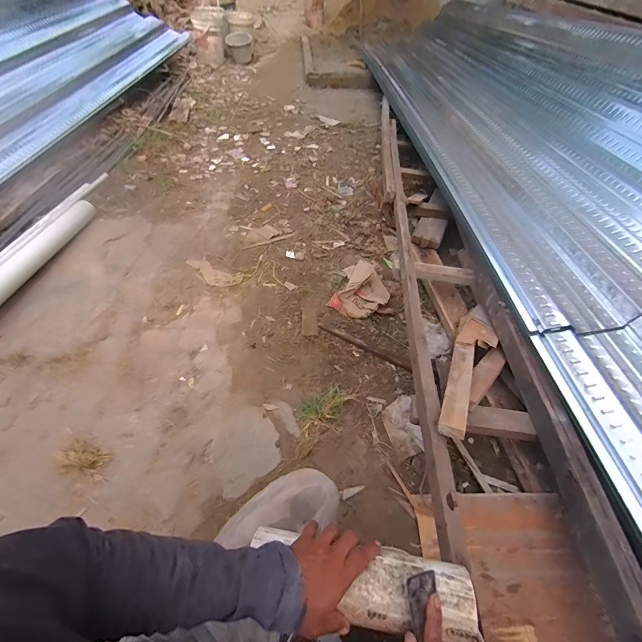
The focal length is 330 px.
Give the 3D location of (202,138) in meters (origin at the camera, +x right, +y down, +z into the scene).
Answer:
(-0.831, -1.281, 2.310)

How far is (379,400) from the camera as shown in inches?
42.33

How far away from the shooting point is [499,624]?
71.4 centimetres

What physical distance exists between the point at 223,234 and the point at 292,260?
15.00 inches

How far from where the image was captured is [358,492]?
35.59 inches

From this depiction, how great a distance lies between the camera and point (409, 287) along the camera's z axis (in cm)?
107.8

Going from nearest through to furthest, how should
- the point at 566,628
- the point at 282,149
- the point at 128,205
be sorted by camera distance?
the point at 566,628 < the point at 128,205 < the point at 282,149

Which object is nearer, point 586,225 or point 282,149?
point 586,225

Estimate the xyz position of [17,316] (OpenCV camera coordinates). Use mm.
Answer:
(-1123, -17, 1215)

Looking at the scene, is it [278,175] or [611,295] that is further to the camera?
[278,175]

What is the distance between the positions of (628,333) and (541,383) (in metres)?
0.278

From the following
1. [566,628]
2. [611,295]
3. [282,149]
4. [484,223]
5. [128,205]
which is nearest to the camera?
[566,628]

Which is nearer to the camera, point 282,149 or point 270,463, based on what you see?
point 270,463

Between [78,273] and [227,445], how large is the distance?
38.89 inches

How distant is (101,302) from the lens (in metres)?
1.274

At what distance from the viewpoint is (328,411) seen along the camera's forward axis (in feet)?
3.367

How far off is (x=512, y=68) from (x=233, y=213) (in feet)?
6.342

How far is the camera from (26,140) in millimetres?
1779

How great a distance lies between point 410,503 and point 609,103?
183.2cm

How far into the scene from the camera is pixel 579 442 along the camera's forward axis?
75.5cm

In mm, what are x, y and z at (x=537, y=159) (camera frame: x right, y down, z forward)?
(979, -730, 1485)

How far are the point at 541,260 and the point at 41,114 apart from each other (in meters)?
2.726

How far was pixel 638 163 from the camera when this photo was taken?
1150 mm
